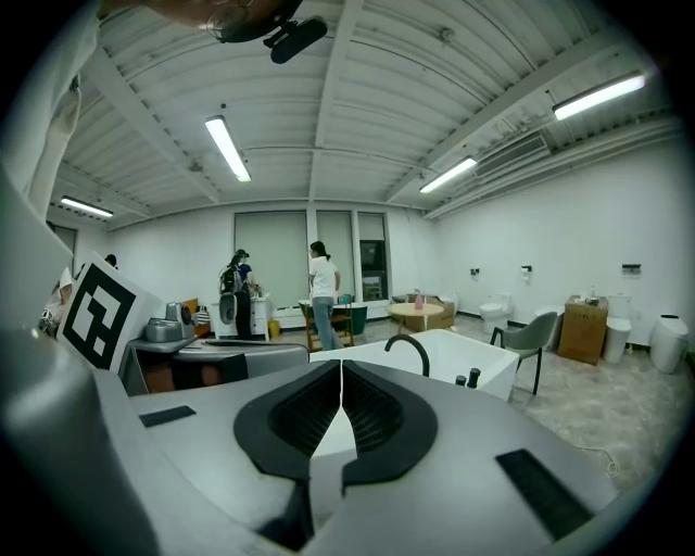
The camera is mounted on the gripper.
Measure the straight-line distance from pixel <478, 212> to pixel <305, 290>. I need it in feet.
Looks like 12.9 ft.
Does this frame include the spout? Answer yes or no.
Yes
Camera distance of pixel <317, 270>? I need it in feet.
Estimated at 6.4 ft.
